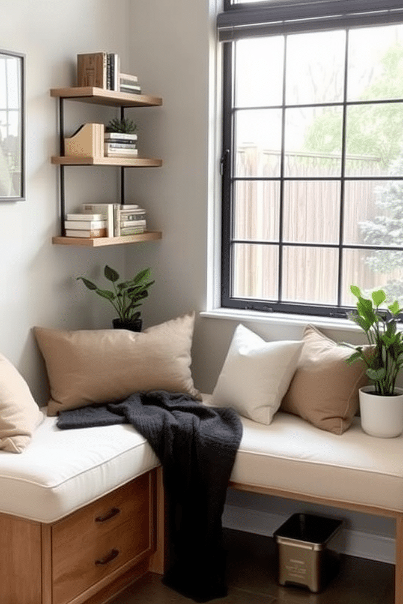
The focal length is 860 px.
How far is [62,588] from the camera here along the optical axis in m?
2.86

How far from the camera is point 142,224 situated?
394 centimetres

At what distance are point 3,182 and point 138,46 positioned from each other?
3.63 feet

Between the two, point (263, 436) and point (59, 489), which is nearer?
point (59, 489)

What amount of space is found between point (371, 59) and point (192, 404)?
1.63 m

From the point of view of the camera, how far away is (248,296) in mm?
4012

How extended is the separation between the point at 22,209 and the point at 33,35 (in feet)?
2.31

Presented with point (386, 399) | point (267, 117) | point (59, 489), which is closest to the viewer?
point (59, 489)

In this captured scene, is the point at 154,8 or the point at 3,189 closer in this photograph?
the point at 3,189

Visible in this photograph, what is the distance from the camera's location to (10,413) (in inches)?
118

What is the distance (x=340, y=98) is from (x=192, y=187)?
0.77 meters

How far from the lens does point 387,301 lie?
366 cm

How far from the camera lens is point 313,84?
3741 mm

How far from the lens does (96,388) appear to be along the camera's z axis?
11.5 feet

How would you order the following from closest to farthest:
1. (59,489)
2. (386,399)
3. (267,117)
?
(59,489), (386,399), (267,117)

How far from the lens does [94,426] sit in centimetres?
326

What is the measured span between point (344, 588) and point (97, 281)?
5.63ft

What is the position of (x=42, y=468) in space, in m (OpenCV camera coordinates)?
(-0.52, 0.54, 2.78)

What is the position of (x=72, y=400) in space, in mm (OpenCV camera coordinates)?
(-519, 397, 3465)

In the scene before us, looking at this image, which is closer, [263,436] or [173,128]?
[263,436]

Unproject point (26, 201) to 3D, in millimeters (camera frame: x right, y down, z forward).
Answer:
(-713, -409, 3484)

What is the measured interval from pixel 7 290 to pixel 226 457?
109cm

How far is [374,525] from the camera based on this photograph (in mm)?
3577
